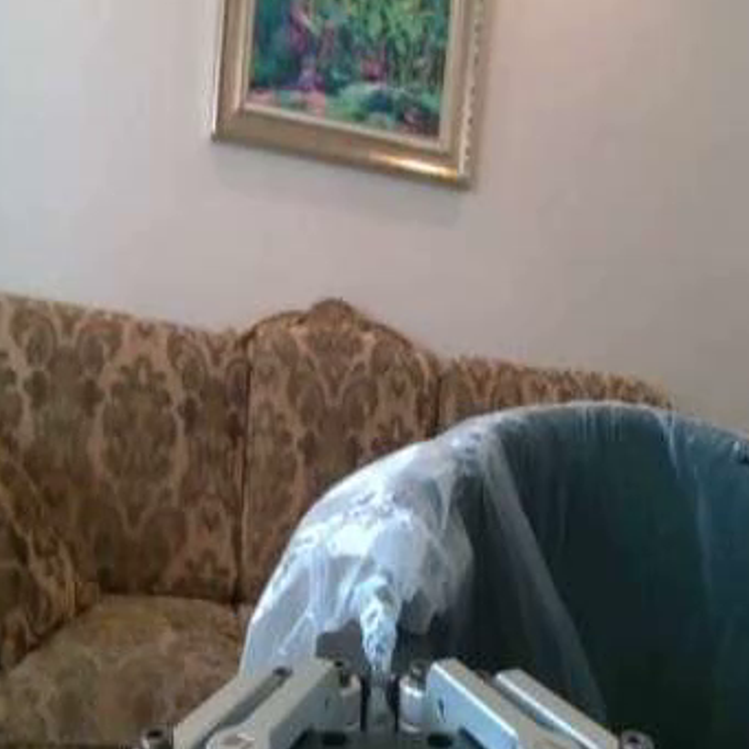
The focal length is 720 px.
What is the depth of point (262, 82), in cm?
212.6
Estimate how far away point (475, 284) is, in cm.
231.4
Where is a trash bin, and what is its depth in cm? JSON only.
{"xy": [717, 591], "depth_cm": 25.5}
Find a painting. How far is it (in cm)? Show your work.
Location: (352, 5)
Edges: (225, 17), (479, 37)
Size in pixels = sqrt((479 - 225)^2 + (37 - 17)^2) = 255 px
Actual size ≈ 79.5 cm
Distance from the camera = focal length * actual size / size in pixels = 720 * 79.5 / 255 = 224.5 cm
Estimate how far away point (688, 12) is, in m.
2.45
